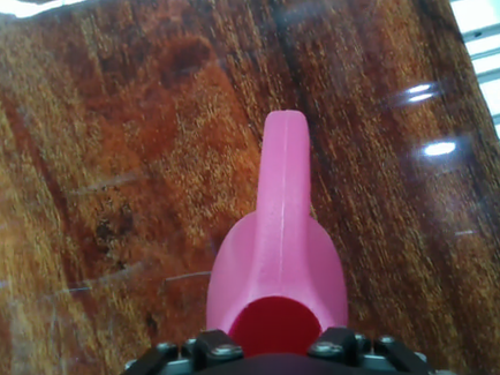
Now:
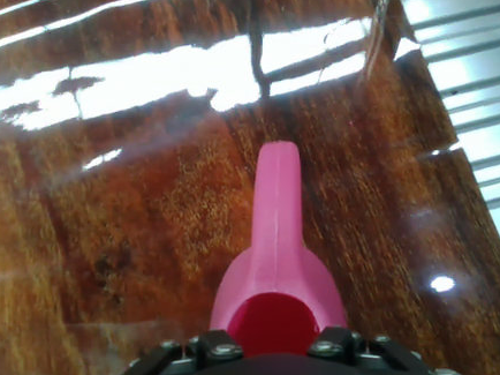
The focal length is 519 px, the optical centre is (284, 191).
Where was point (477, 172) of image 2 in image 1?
[499, 126]
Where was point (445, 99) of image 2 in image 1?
[468, 43]
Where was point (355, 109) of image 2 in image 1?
[368, 56]
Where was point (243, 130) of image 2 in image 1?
[246, 83]
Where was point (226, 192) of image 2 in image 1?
[229, 152]
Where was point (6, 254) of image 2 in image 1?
[3, 220]
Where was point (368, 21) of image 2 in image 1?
out of view
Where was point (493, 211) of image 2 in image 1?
out of view
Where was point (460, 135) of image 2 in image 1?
[482, 85]
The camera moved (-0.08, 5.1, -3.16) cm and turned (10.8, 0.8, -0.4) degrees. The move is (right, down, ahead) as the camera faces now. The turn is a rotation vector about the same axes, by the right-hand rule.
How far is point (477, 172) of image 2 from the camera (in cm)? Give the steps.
In image 1: (499, 126)
Lens distortion: small
Without the rotation = (499, 126) rotated by (-10.8, -0.8, 0.4) degrees = (490, 226)
Disparity in y = 226 - 172 = 54 px
Pixels from centre = 226 - 191 = 35 px
Depth = (focal length * move down - pixels from centre * move ahead) / disparity = (519 * 5.1 - 35 * (-3.16)) / 54 = (2646.9 - (-110.6)) / 54 = 2757.5 / 54 = 51.1 cm
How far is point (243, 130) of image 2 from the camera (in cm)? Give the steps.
In image 1: (246, 83)
Lens distortion: small
Without the rotation = (246, 83) rotated by (-10.8, -0.8, 0.4) degrees = (240, 182)
Disparity in y = 182 - 130 = 52 px
Pixels from centre = 182 - 191 = -9 px
Depth = (focal length * move down - pixels from centre * move ahead) / disparity = (519 * 5.1 - (-9) * (-3.16)) / 52 = (2646.9 - 28.44) / 52 = 2618.46 / 52 = 50.4 cm
